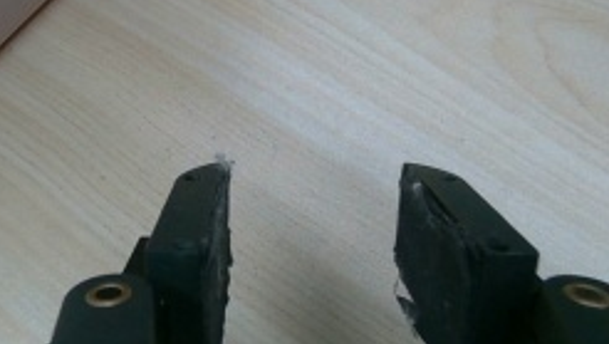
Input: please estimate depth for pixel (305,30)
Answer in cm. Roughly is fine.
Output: About 16 cm.
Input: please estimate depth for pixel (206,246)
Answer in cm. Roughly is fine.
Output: About 7 cm.
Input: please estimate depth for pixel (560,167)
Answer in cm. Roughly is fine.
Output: About 14 cm.
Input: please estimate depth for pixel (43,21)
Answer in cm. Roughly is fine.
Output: About 16 cm.
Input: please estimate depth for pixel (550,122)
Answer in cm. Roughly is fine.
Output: About 15 cm.
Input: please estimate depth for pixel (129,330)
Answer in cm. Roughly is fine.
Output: About 6 cm.
